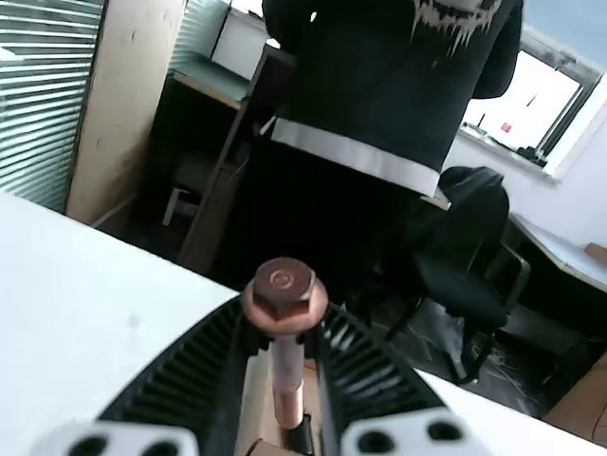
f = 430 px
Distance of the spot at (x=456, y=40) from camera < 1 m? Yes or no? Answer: Yes
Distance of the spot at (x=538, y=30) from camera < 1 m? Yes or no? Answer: No
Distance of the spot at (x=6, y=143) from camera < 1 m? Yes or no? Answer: Yes
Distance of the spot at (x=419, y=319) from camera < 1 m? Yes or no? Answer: No
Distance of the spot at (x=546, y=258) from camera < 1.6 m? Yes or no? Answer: No
